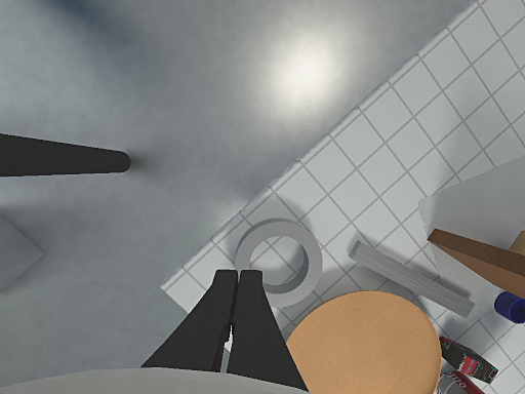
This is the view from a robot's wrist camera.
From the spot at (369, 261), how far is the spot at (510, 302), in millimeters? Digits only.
226
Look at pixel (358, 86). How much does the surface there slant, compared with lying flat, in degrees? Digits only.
0
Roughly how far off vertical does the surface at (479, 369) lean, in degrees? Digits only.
89
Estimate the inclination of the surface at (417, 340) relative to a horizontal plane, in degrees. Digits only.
22
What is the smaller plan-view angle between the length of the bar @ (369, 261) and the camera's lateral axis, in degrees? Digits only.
29
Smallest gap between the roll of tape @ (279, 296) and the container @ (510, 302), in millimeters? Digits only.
291
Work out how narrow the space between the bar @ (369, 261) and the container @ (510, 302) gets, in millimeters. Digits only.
45
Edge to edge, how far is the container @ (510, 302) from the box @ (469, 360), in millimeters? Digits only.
68
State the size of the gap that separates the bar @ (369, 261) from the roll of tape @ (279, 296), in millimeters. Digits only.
45
